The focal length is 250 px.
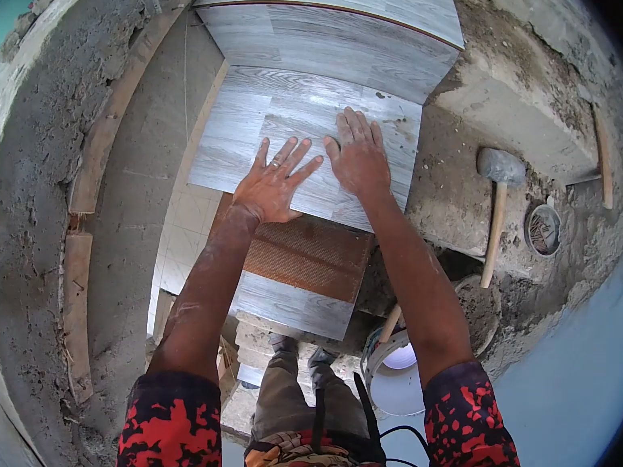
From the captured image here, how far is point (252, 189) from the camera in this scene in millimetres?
389

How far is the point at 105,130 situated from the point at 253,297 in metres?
0.491

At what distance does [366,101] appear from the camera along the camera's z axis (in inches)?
16.16

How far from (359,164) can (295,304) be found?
1.207 ft

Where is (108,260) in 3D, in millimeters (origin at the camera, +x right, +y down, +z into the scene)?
(-283, 35, 261)

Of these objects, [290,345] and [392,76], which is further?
[290,345]

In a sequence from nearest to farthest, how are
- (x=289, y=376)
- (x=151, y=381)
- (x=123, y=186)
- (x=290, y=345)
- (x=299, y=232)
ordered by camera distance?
(x=151, y=381)
(x=123, y=186)
(x=299, y=232)
(x=289, y=376)
(x=290, y=345)

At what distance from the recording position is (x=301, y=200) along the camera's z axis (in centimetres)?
41.8

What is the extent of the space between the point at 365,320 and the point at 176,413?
86.8 cm

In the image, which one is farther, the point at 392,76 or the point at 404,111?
the point at 404,111

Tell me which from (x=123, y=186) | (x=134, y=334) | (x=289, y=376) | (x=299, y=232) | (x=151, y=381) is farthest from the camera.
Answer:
(x=289, y=376)

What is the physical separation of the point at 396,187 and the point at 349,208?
3.64 inches

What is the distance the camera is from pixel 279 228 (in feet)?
2.003

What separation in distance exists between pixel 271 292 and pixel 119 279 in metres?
0.361

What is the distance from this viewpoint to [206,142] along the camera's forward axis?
424mm

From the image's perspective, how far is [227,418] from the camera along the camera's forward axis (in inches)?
77.94

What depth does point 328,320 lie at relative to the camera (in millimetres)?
580

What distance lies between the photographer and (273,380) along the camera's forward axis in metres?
0.670

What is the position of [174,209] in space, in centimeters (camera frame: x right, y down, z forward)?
(-189.6, -34.8, 306.8)

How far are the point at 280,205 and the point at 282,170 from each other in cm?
5.7

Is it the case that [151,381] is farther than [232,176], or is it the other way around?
[232,176]

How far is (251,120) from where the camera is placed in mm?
419

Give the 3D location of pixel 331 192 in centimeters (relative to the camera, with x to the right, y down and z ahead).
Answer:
(3.5, -6.8, 41.6)
